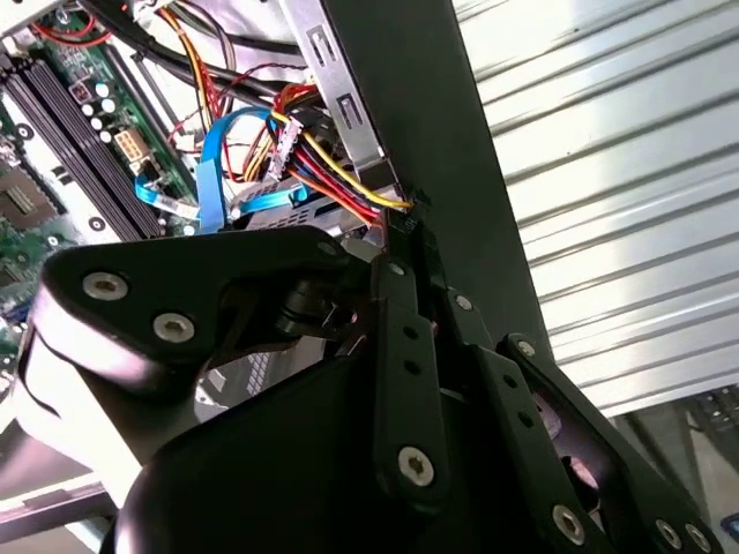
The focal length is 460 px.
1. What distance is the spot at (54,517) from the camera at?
272 mm
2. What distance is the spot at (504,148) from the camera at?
339 mm
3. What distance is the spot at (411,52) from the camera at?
147 mm
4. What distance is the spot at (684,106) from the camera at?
322 mm
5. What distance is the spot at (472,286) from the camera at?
193 mm
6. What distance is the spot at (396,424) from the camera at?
70 mm
